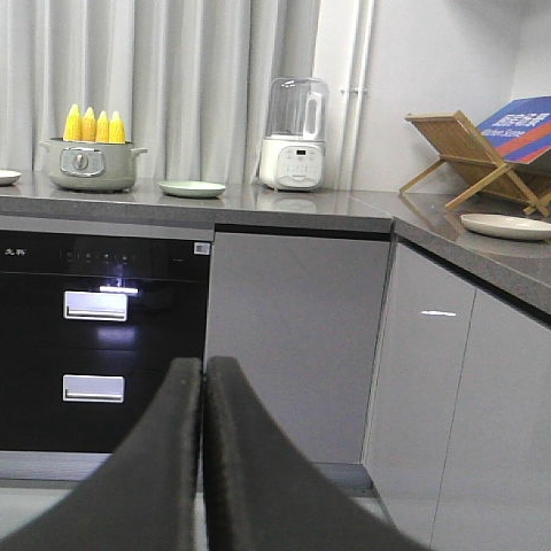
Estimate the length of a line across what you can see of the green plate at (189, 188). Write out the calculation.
True span ≈ 17.9 cm
Edge pixels: (159, 186), (223, 191)
Span in pixels = √((223 − 159)² + (191 − 186)²) = 64 px
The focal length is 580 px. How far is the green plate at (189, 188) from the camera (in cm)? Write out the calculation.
Distance from the camera = focal length × true span / span in pixels = 580 × 17.9 / 64 = 162.2 cm
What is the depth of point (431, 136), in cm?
193.2
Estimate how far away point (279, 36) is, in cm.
195.1
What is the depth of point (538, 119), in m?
1.702
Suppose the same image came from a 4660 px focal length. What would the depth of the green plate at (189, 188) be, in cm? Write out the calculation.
Distance from the camera = focal length × true span / span in pixels = 4660 × 17.9 / 64 = 1303.3 cm
